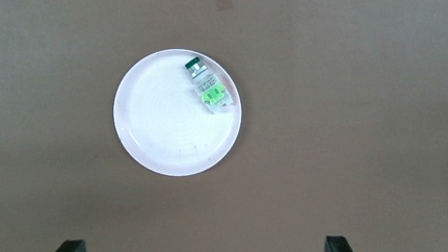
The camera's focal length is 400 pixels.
Distance of the plate seen at [166, 128] from the lens? Use cm.
=> 60 cm
Would the plate seen at [166, 128] make it through a 26 cm-wide passage?
=> yes
